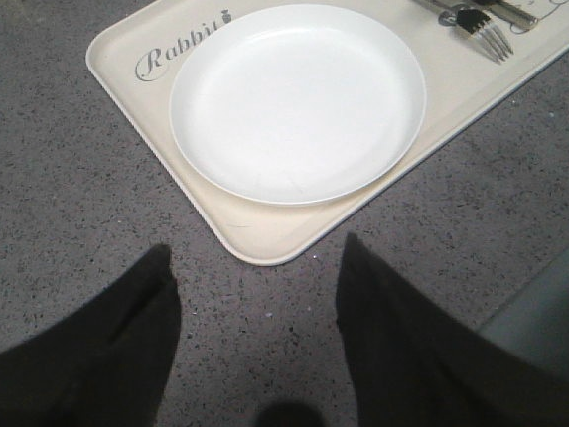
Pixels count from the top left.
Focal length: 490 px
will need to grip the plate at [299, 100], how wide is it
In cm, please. I'd estimate 18.1 centimetres.
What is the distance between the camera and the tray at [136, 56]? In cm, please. About 41.6 centimetres.
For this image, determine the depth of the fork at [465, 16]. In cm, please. The camera is 37.8 centimetres from the fork at [465, 16].
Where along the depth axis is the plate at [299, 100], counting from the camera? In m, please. Its depth is about 0.365 metres.
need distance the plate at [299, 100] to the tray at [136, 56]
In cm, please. Roughly 15.1 centimetres.
